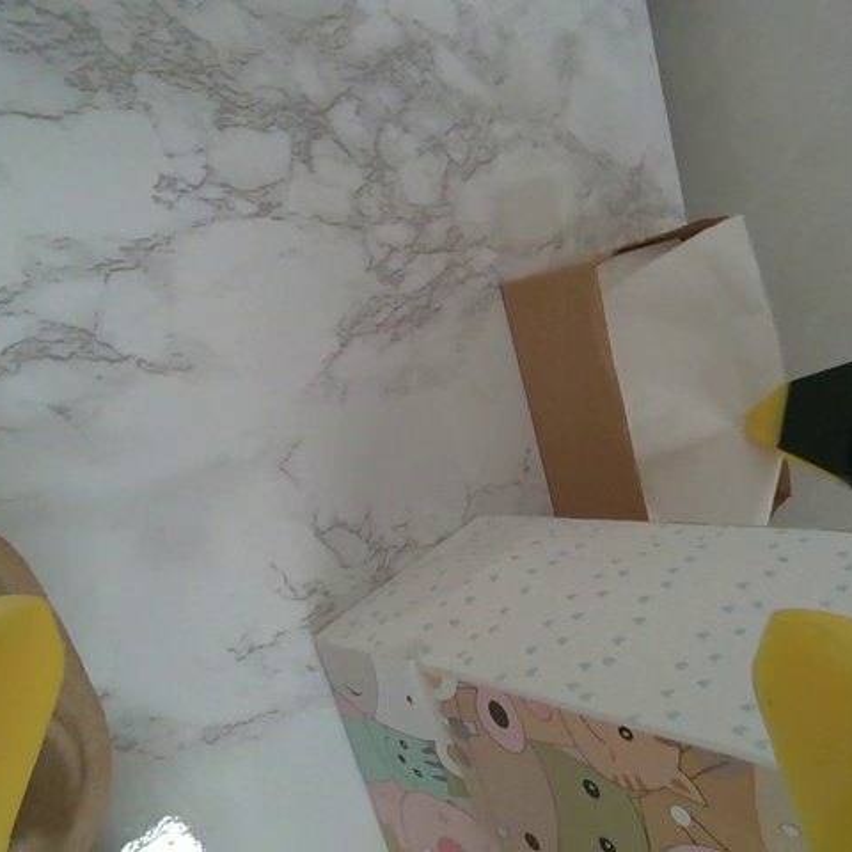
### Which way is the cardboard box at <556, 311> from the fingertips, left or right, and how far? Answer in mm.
71 right

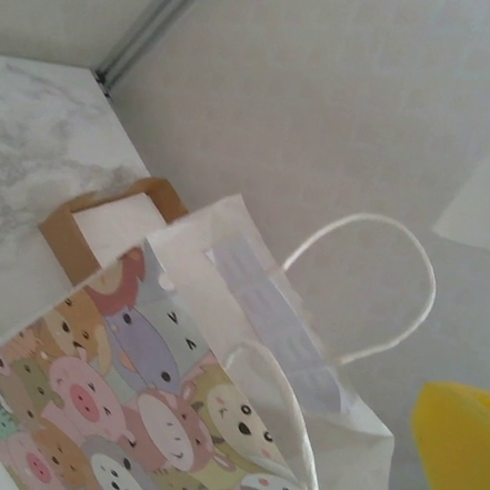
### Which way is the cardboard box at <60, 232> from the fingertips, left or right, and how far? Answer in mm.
158 left

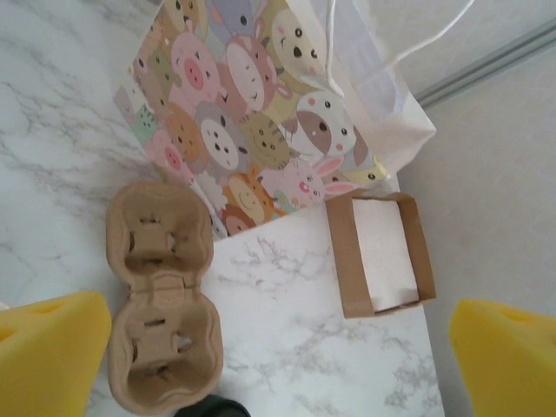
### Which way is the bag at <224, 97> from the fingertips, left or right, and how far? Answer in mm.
48 left

